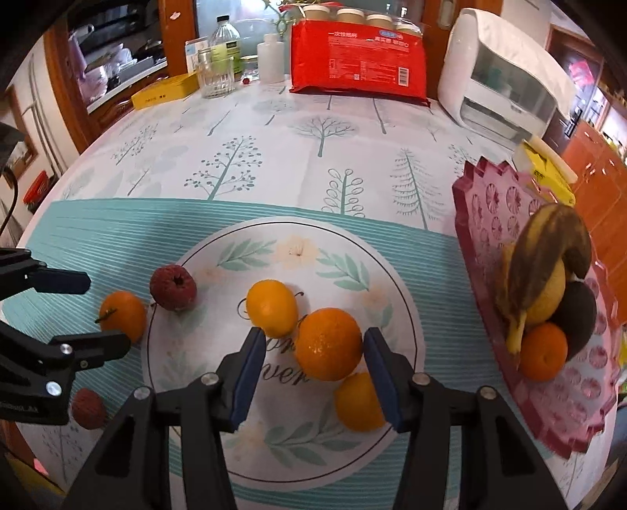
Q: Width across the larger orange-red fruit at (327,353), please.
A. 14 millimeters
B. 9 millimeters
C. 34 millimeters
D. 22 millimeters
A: C
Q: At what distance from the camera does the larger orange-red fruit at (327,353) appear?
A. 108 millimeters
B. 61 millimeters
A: A
